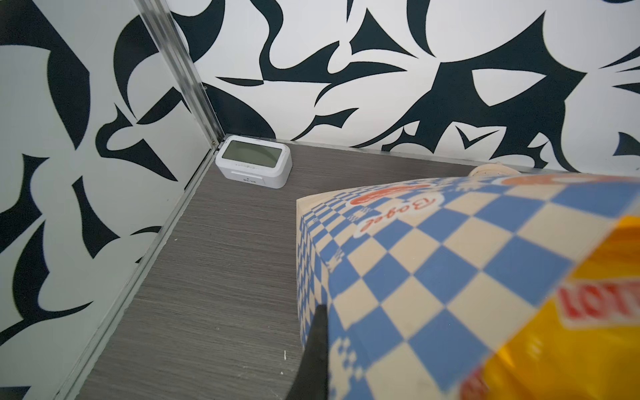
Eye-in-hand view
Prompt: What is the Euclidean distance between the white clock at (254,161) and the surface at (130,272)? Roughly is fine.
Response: 29 centimetres

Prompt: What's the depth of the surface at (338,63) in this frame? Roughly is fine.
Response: 41 centimetres

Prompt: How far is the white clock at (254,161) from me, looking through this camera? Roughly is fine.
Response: 43 centimetres

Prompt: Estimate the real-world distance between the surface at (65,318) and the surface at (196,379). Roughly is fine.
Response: 22 centimetres

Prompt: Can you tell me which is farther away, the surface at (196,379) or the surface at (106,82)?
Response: the surface at (106,82)

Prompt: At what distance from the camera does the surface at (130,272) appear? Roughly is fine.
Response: 40 centimetres

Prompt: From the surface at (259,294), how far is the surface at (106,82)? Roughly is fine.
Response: 37 centimetres

